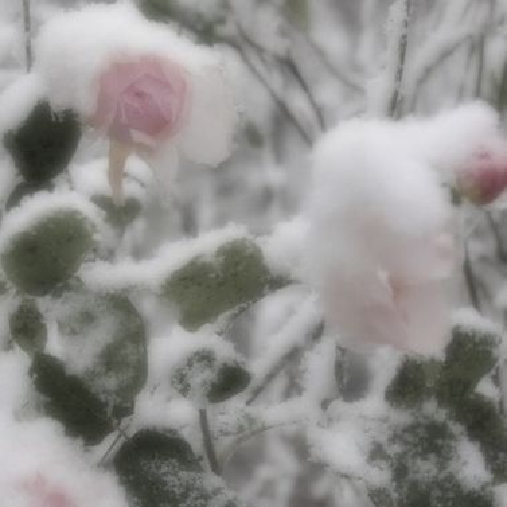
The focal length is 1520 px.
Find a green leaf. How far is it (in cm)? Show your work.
Pixel: (104, 344)
Edge pixels: (77, 285), (132, 410)
Span in the image = √((132 - 77)² + (410 - 285)²) = 137 px
Real span ≈ 5.8 cm
Depth = focal length × real span / span in the image = 1520 × 5.8 / 137 = 64.4 cm
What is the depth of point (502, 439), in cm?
70.1
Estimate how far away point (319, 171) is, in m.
0.627
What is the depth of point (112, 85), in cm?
66.3
